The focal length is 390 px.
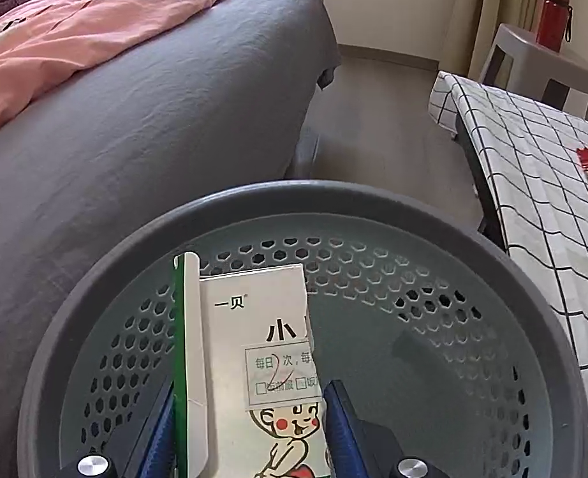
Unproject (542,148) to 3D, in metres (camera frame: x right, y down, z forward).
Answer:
(0.278, -0.111, 0.368)

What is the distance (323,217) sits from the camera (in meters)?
0.24

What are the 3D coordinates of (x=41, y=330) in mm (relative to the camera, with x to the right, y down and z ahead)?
(-136, 45, 176)

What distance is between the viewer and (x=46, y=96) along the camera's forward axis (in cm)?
30.4

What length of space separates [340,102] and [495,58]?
2.124 ft

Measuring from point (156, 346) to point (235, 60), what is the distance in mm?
355

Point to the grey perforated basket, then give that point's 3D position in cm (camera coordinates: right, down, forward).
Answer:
[377,224], at (5.1, -0.9, 23.7)

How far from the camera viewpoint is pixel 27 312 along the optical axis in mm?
174

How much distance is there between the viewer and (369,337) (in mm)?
289

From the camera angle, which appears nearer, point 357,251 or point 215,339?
point 215,339

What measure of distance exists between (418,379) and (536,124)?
0.36 meters

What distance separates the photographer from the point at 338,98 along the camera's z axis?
148.6 cm

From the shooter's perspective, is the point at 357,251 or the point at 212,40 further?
the point at 212,40

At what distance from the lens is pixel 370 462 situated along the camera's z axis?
0.08 meters

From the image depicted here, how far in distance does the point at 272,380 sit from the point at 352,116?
1.39 m

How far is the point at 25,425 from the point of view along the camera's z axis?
0.12 meters

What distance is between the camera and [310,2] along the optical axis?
84.7cm

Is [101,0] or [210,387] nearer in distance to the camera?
[210,387]
